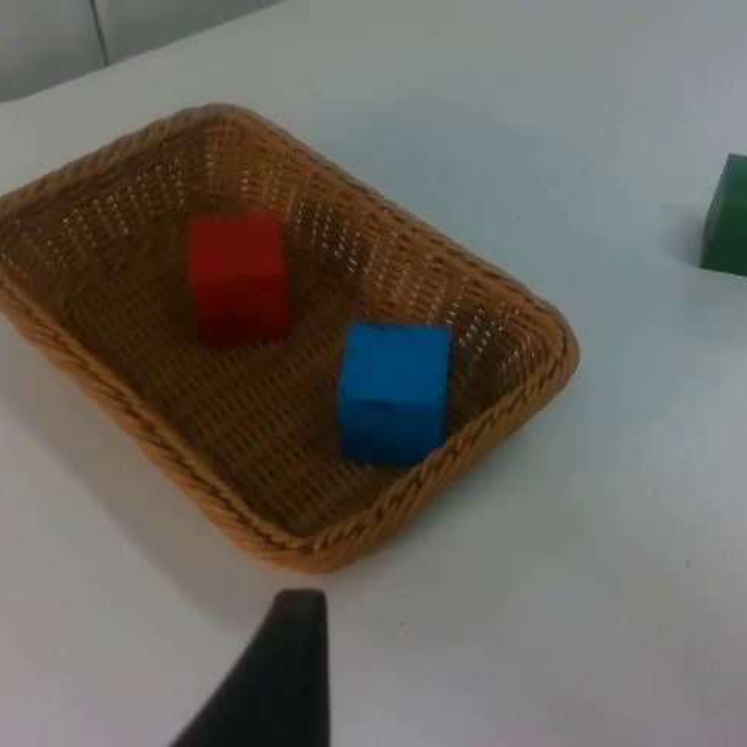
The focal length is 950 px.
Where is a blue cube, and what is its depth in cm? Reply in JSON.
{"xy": [394, 374], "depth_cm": 44.1}
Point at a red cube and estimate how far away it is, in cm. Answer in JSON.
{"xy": [234, 249], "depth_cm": 49.7}
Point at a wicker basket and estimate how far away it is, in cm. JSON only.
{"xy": [75, 256], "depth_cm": 54.9}
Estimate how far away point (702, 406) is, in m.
0.51
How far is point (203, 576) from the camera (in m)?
0.44
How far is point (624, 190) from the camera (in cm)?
62.5
